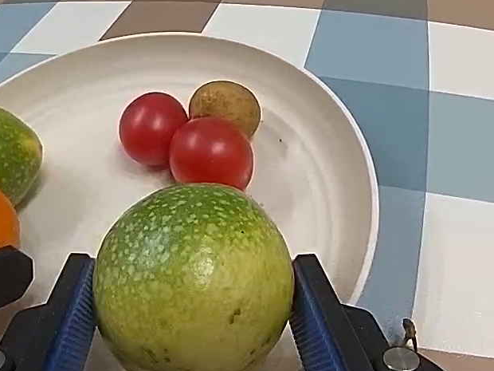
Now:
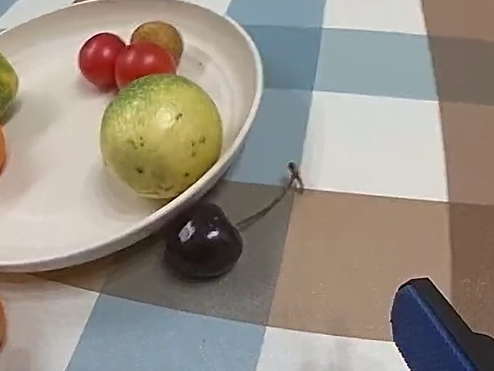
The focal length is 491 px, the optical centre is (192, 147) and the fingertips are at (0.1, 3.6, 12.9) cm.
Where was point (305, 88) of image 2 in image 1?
[416, 187]
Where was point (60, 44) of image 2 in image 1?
[98, 91]
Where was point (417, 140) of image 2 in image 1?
out of view
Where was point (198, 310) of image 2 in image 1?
out of view
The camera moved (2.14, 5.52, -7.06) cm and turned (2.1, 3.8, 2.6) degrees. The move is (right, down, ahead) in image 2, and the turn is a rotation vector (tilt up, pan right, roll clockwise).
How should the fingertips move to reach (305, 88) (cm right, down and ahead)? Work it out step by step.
In image 1: (416, 187)
Lens distortion: large, but it has little effect on this depth
With the camera's turn undone = (416, 187) rotated by (-2.1, -3.8, -2.6) degrees = (380, 195)
Disparity in y = 195 − 88 = 107 px
Pixels from centre = 195 − 147 = 48 px
Depth = (focal length × move down − pixels from centre × move ahead) / disparity = (491 × 5.52 − 48 × (-7.06)) / 107 = (2710.32 − (-338.88)) / 107 = 3049.2 / 107 = 28.5 cm
Right of the camera ≈ 6.7 cm
Down from the camera ≈ -3.5 cm
Offset = (right, down, depth) − fingertips = (6.7, -3.5, 28.5) − (0.1, 3.6, 12.9) = (6.6, -7.1, 15.6) cm
Between the fingers? no
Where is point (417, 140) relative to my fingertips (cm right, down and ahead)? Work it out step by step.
In image 1: out of view, so can't triangulate
Estimated depth ≈ 23.6 cm
Right of the camera ≈ 11.7 cm
Down from the camera ≈ -0.4 cm
Offset = (right, down, depth) − fingertips = (11.7, -0.4, 23.6) − (0.1, 3.6, 12.9) = (11.6, -4.0, 10.7) cm
Between the fingers? no
